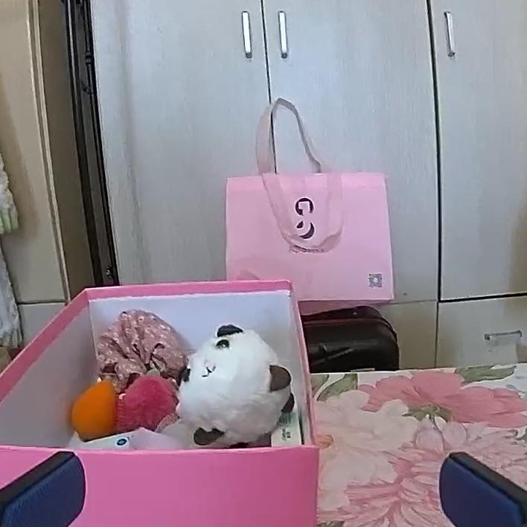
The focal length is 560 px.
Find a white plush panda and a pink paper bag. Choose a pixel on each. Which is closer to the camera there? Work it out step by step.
White plush panda: at (235, 387), depth ~ 35.5 cm
Pink paper bag: at (318, 232), depth ~ 102.9 cm
Comparison: 35.5 < 102.9
Closer: white plush panda
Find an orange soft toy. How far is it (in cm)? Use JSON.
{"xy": [94, 410], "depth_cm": 44.6}
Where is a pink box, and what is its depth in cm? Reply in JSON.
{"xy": [152, 505], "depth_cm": 26.5}
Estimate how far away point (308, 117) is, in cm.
106.1
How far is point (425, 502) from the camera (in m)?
0.368
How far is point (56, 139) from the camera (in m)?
1.203
